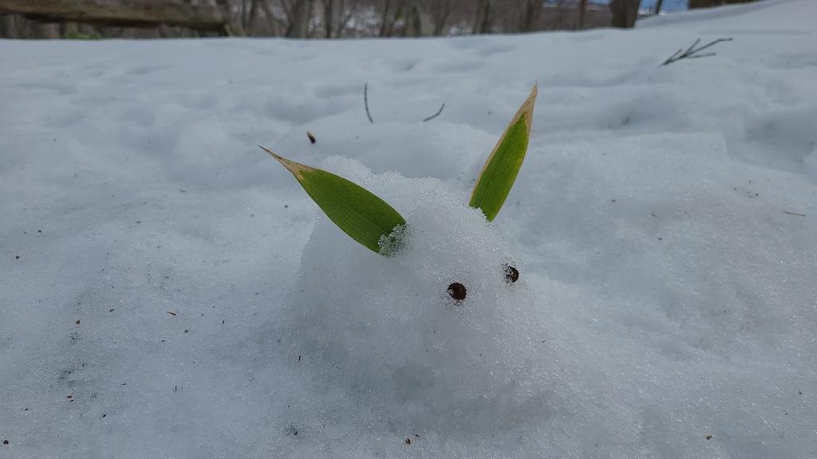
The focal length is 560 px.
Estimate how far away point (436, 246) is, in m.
0.36
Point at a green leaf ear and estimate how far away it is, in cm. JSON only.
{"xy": [346, 204], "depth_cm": 36.6}
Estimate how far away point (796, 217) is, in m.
0.51
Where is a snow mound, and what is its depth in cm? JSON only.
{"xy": [416, 309], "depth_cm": 35.8}
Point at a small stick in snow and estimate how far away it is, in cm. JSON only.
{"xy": [693, 52], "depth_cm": 91.7}
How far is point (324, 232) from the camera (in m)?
0.41
